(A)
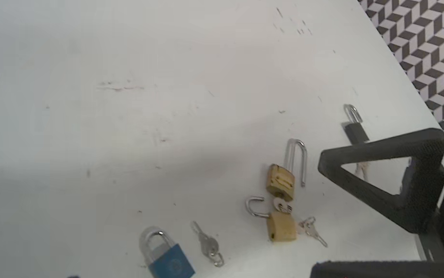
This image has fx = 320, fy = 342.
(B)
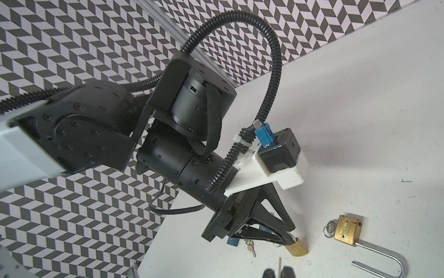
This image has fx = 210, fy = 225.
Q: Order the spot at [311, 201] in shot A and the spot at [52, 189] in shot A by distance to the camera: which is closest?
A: the spot at [52, 189] in shot A
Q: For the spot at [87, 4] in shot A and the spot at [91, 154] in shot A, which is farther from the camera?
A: the spot at [87, 4] in shot A
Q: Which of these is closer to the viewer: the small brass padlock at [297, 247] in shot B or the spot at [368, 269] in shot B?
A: the spot at [368, 269] in shot B
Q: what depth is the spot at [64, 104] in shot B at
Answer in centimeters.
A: 20.2 cm
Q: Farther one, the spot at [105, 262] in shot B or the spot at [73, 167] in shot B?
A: the spot at [105, 262] in shot B
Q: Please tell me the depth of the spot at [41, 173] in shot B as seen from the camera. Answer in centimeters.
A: 23.1 cm
